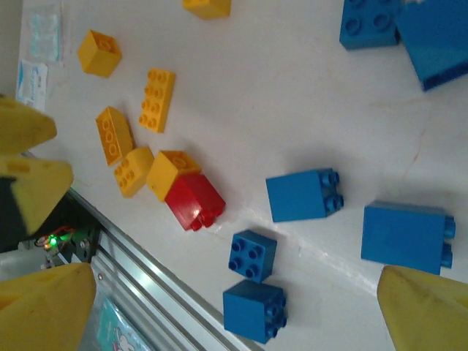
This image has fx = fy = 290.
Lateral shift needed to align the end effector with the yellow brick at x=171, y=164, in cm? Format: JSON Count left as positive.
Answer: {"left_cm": 5.8}
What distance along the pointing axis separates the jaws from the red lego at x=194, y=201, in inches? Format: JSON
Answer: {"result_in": 5.5}
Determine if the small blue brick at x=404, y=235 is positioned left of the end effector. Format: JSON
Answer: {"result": false}
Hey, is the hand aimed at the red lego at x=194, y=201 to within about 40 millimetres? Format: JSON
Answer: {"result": false}
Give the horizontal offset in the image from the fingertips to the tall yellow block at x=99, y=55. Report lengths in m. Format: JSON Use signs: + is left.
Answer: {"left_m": 0.157}
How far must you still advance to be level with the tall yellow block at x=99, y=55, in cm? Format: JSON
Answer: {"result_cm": 28.5}
